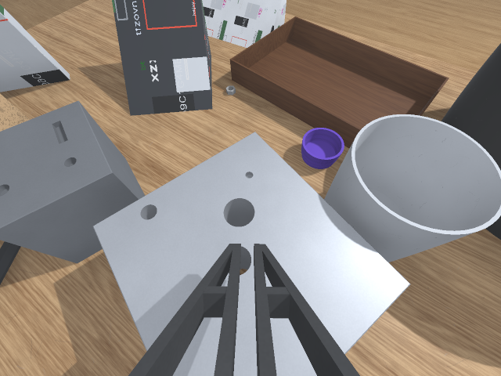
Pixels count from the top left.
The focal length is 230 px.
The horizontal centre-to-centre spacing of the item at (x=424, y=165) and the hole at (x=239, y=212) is 97 millimetres.
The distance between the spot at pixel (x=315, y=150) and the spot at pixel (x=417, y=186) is 86 millimetres.
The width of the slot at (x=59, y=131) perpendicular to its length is 5 millimetres.
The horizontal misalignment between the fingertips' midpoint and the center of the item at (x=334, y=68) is 225 millimetres.
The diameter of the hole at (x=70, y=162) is 7 millimetres.
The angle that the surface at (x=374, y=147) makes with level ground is 89 deg.
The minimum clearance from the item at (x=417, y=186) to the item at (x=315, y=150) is 19 millimetres.
